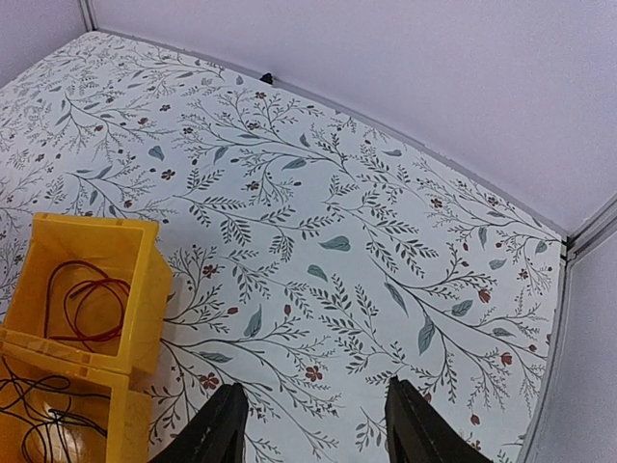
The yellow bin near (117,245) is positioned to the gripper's left.
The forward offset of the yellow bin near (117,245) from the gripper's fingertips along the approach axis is 16.2 centimetres.
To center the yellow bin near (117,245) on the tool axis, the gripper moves 16.9 centimetres left and 3.3 centimetres down.
